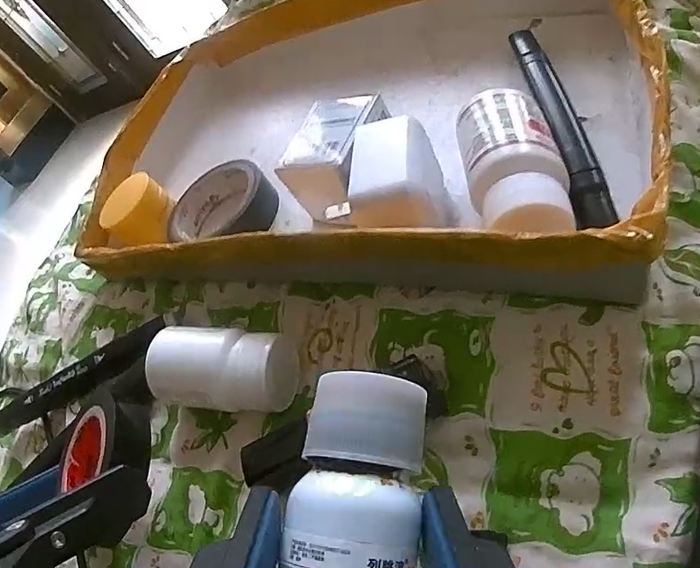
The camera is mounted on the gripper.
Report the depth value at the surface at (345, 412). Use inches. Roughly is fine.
4in.

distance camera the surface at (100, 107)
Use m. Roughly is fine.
2.27m.

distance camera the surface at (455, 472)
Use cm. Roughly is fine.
14cm.

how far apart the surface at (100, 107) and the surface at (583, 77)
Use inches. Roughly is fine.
103in.

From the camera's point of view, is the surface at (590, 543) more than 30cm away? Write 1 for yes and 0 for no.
0

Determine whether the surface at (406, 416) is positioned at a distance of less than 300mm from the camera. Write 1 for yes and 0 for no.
1

